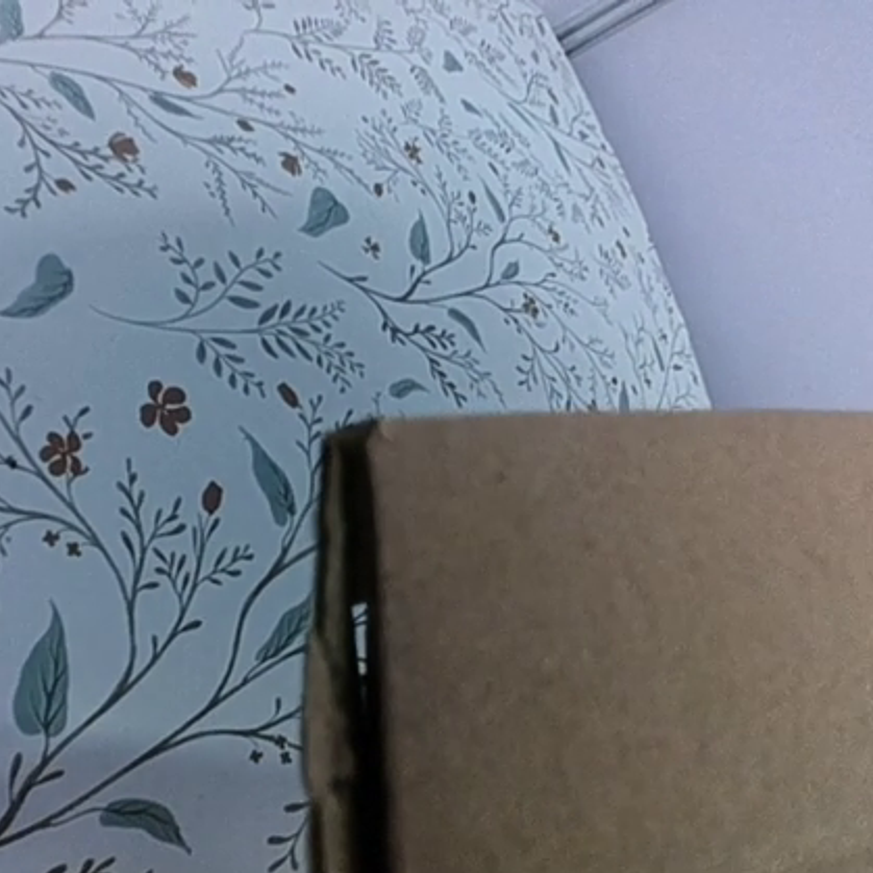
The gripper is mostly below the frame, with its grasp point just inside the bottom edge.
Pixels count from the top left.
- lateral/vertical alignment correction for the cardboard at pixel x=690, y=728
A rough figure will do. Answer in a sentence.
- Adjust 3 centimetres to the right and 4 centimetres up.
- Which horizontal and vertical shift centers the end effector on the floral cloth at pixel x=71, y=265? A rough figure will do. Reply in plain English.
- Needs 9 centimetres to the left and 7 centimetres up to point at the floral cloth at pixel x=71, y=265.
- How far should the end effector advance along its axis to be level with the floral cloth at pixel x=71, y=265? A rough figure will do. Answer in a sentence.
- The floral cloth at pixel x=71, y=265 is 13 centimetres ahead.
